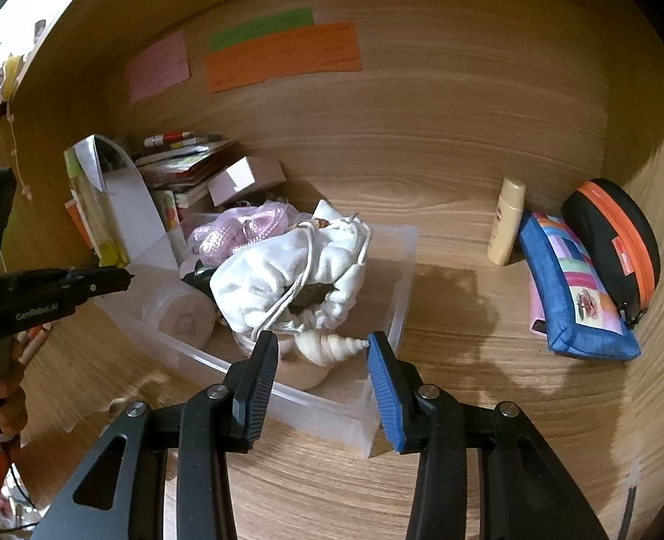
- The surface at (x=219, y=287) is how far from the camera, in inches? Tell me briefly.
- Looks like 5.1 inches.
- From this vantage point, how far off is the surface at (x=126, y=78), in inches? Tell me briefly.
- It's roughly 11.3 inches from the lens.
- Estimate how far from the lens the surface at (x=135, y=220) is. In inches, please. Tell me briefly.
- That's 12.1 inches.
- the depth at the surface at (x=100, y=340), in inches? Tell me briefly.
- Somewhere near 9.3 inches.
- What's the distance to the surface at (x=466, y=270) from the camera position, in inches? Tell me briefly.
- Looks like 11.4 inches.
